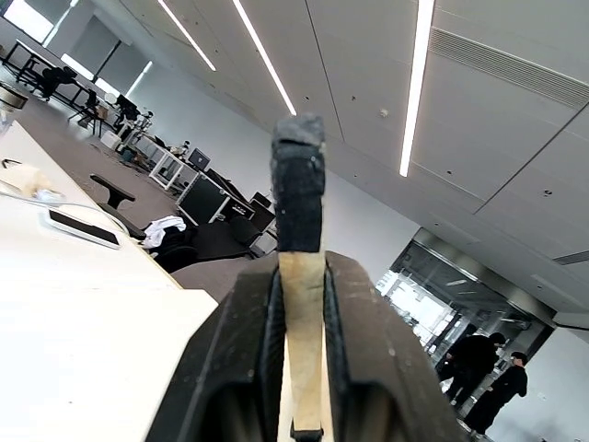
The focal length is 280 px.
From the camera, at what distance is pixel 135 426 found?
13.27 inches

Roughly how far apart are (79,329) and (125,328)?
0.072 meters

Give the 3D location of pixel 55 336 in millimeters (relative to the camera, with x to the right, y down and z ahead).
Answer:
(-327, 127, 370)

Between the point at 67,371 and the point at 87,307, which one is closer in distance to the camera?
the point at 67,371

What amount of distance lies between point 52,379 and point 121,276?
0.312 metres

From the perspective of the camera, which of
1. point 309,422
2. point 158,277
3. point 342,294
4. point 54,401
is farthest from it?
point 158,277

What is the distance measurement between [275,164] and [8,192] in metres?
0.817

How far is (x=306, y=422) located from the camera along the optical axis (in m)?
0.099

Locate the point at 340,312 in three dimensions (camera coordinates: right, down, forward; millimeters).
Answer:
(9, 17, 64)

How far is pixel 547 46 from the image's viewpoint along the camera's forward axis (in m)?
1.622

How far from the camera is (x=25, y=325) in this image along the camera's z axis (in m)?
0.354

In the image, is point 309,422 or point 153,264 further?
point 153,264

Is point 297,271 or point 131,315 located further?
point 131,315

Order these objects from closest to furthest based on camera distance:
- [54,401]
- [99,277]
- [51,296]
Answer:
[54,401] → [51,296] → [99,277]

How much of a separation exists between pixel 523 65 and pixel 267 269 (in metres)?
2.537

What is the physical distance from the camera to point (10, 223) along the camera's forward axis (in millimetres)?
513

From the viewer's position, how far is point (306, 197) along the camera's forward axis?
6.9cm

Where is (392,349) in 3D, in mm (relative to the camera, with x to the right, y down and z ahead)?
(19, 23, 58)

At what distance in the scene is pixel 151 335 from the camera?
49.6 centimetres

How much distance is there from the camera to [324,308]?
7.7 cm

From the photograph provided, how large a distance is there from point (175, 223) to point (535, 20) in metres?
2.371

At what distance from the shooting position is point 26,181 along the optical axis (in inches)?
25.86

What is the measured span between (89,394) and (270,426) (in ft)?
1.298
